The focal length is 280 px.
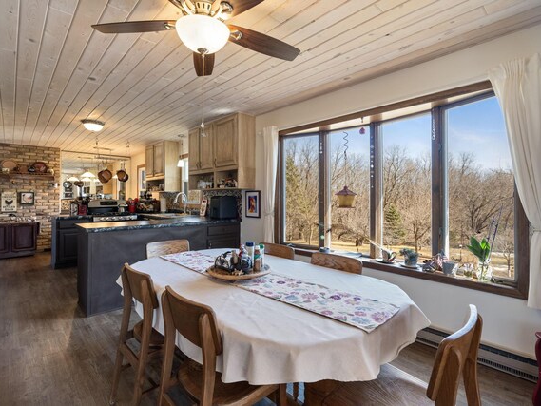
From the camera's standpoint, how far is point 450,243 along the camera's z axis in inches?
98.2

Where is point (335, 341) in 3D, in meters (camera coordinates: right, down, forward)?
(0.24, 0.52, 1.04)

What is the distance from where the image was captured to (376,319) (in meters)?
1.21

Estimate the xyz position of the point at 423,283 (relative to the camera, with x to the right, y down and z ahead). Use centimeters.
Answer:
(136, 72, 247)

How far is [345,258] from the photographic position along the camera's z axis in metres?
2.06

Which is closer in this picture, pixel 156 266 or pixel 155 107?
pixel 156 266

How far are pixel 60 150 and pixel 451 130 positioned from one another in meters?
8.15

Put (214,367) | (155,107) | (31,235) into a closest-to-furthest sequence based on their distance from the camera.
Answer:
(214,367) → (155,107) → (31,235)

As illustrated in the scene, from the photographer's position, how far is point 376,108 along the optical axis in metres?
2.77

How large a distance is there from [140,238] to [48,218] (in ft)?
16.8

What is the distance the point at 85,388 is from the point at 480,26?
3.69 m

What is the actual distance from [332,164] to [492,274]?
6.18 feet

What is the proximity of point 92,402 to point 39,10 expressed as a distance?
2511 millimetres

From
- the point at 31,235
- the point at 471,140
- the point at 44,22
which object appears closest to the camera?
the point at 44,22

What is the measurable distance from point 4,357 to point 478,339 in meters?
3.21

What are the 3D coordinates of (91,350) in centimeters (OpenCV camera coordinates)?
(-150, 124, 234)

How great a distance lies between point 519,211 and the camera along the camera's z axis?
2.02 m

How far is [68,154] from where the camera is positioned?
7.57m

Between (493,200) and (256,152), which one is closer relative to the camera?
(493,200)

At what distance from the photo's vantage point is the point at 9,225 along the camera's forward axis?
5630 mm

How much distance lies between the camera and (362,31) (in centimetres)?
203

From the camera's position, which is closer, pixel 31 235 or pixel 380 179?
pixel 380 179

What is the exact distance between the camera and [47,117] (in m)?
4.21
